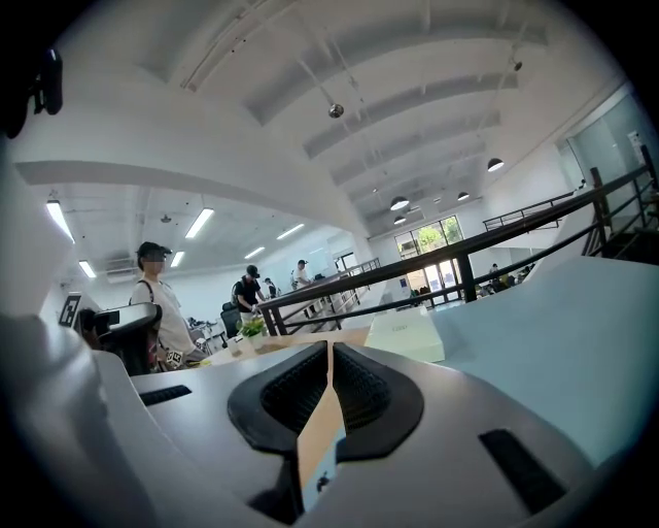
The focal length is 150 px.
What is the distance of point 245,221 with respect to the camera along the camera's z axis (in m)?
4.697

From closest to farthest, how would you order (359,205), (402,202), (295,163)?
(295,163), (402,202), (359,205)

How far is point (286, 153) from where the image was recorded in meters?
2.594

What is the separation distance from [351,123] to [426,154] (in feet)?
9.247

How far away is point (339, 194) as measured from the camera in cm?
466.6

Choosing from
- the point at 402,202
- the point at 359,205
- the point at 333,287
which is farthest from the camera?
the point at 359,205

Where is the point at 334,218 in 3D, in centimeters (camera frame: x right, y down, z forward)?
(9.3, -132.1, 408.5)

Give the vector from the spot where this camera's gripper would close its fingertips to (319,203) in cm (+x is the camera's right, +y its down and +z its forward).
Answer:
(-24.6, -152.3, 334.8)

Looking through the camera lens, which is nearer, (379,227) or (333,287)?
(333,287)

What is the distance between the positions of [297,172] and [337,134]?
134.7 centimetres

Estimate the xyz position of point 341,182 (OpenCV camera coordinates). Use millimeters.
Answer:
(333, -2669, 4534)

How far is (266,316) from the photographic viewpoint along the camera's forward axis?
1.496m

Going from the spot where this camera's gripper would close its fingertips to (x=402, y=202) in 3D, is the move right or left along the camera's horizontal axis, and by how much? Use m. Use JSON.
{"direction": "right", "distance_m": 1.940}

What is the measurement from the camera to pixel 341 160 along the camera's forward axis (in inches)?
145.90

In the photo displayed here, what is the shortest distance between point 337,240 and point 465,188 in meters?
6.258

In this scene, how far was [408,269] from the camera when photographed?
2.986 feet

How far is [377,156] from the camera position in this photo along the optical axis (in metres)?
3.770

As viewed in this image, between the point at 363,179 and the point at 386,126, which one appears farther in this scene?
the point at 363,179

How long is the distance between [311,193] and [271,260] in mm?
4251

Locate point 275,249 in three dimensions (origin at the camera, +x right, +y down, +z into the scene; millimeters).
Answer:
(-2385, -793, 6524)

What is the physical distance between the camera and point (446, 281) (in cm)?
655.4

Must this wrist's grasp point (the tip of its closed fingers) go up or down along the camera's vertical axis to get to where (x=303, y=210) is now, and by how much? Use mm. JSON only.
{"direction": "up", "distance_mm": 1133}

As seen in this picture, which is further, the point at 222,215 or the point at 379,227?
the point at 379,227

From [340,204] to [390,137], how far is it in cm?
235.4

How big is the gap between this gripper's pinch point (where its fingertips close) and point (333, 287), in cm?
105.0

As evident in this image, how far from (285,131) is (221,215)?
3025 millimetres

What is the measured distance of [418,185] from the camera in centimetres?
531.1
